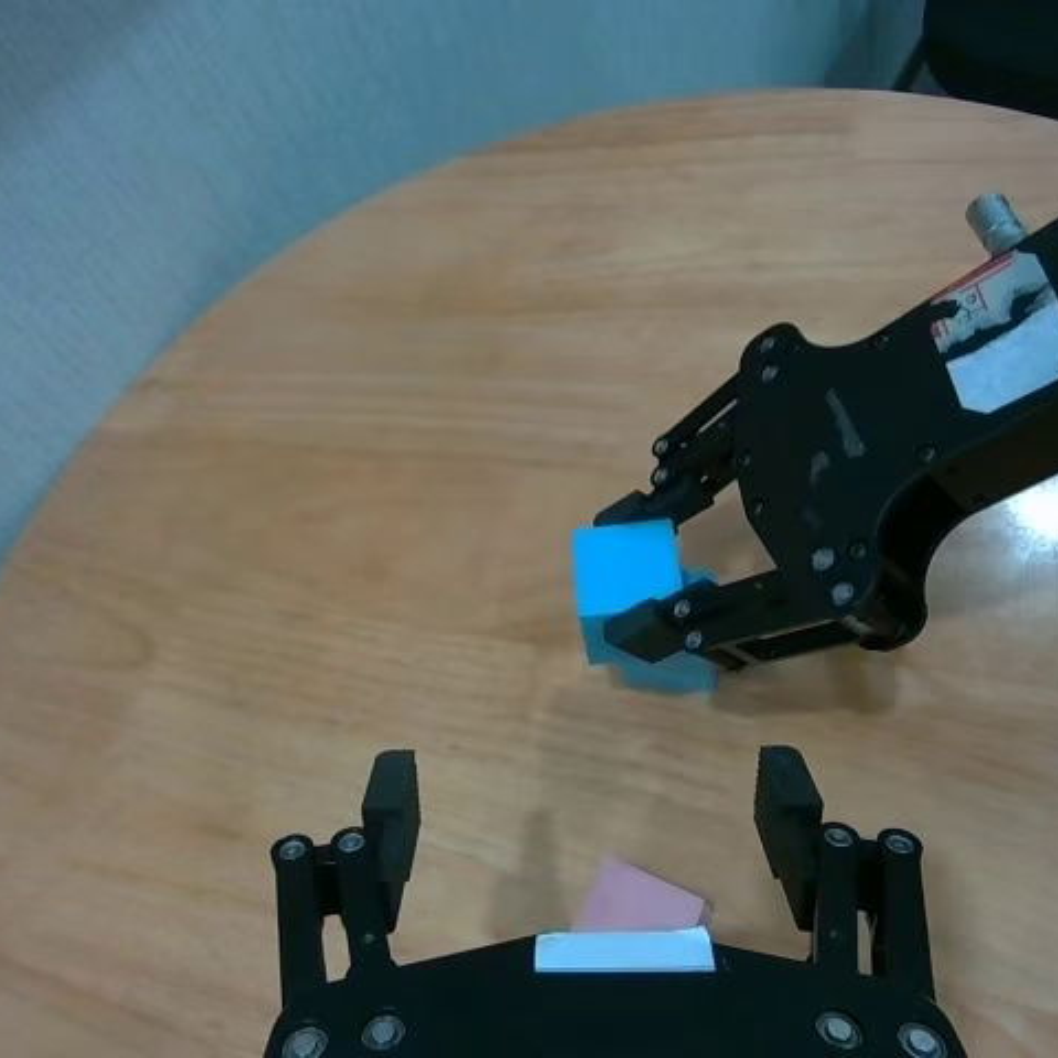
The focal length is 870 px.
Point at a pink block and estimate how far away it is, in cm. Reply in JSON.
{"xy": [627, 898], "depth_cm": 23.5}
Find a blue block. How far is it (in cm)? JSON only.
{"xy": [627, 563], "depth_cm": 25.1}
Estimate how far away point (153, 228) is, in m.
0.44
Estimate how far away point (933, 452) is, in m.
0.19
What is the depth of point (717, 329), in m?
0.36
